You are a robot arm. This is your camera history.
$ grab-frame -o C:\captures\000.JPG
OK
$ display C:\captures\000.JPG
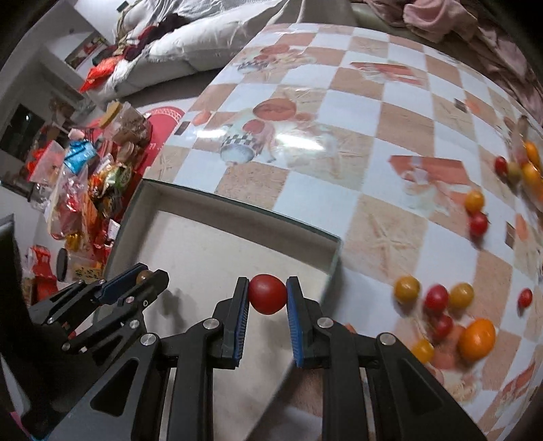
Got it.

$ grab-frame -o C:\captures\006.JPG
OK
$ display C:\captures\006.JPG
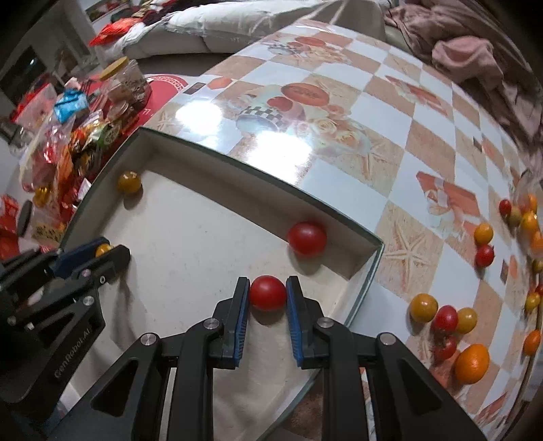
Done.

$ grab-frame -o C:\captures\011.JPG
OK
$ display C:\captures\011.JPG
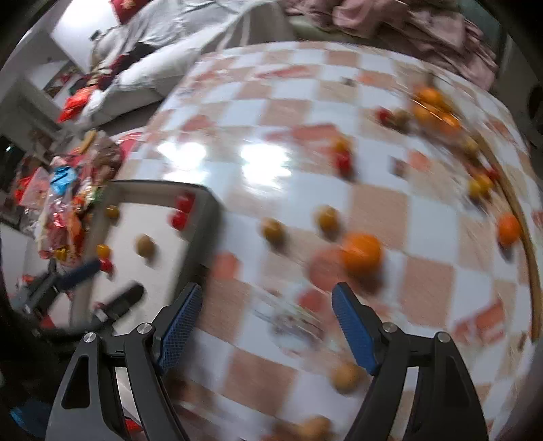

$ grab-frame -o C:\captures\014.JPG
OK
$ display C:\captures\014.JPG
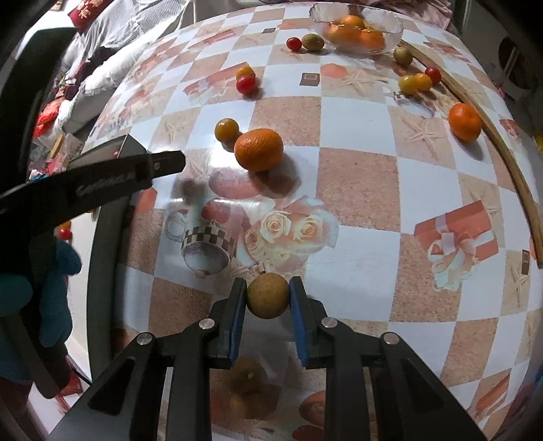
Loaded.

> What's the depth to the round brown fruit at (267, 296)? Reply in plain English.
Its depth is about 103 mm.
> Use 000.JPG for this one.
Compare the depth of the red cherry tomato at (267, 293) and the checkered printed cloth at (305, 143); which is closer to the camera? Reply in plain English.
That's the red cherry tomato.
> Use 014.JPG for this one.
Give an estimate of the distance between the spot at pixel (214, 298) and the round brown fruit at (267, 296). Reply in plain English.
roughly 66 mm
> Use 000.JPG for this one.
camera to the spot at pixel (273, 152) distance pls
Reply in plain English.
The camera is 196 mm from the spot at pixel (273, 152).
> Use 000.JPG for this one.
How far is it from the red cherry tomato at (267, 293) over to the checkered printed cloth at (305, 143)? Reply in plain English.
The distance is about 149 mm.
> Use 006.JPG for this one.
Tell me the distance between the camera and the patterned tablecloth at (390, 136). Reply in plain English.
Somewhere near 161 mm.
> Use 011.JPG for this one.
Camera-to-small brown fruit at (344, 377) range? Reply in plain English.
Looks like 131 mm.
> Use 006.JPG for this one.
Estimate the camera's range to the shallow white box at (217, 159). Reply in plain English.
130 mm from the camera.
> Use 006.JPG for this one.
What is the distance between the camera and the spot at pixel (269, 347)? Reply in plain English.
Roughly 117 mm.
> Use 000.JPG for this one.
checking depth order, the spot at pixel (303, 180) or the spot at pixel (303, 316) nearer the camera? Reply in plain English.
The spot at pixel (303, 316), by the look of it.
